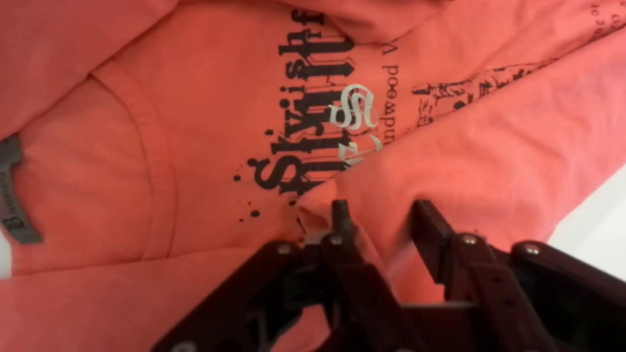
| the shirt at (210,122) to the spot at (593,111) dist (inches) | 8 |
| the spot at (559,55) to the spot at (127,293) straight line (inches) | 10 |
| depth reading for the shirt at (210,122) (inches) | 8 |
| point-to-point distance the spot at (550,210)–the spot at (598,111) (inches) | 2 |
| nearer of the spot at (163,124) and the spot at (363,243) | spot at (363,243) |
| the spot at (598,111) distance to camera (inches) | 7 |
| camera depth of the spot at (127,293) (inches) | 8 |
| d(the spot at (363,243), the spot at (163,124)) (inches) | 5 |
